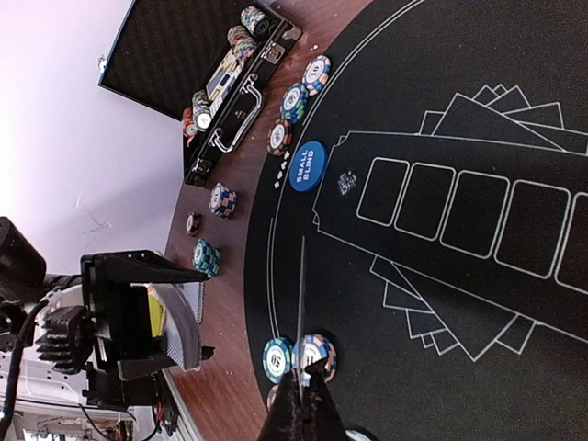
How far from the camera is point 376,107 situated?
9.10 inches

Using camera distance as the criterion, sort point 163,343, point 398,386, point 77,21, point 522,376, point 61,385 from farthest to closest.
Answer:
point 77,21 > point 61,385 > point 163,343 > point 398,386 > point 522,376

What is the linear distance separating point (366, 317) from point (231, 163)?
1.012 ft

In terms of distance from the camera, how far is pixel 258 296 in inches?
11.84

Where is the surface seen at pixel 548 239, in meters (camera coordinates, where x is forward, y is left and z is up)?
(0.118, -0.123, -0.010)

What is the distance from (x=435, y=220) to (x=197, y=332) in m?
0.167

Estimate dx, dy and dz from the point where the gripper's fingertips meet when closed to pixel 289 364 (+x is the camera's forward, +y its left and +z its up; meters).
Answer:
(0.141, 0.008, -0.064)

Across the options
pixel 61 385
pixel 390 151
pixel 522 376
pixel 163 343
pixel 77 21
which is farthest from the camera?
pixel 77 21

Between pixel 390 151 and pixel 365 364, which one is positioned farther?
pixel 390 151

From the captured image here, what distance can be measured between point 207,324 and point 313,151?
10.51 inches

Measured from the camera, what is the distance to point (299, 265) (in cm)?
26.3

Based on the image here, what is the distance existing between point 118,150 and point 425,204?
0.620 meters

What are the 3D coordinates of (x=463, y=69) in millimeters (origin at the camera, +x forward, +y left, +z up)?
(173, -111, 100)

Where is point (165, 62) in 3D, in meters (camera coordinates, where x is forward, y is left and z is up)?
(0.526, 0.262, 0.308)

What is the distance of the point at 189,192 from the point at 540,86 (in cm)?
55.0

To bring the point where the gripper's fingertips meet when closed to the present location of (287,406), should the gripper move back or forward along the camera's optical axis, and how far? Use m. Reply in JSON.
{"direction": "back", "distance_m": 0.023}

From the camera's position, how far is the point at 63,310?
0.158m

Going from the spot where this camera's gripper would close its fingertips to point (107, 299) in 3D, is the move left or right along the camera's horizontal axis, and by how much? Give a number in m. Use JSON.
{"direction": "left", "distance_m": 0.150}

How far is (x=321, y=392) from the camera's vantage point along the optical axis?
7.6cm

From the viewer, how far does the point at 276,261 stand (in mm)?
290

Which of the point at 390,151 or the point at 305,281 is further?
the point at 305,281

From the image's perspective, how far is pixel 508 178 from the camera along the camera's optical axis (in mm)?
141

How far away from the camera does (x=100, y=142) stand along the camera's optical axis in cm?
54.9

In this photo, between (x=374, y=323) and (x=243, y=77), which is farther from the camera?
(x=243, y=77)

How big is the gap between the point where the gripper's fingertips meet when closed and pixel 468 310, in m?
0.104

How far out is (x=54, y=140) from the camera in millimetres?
488

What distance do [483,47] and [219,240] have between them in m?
0.365
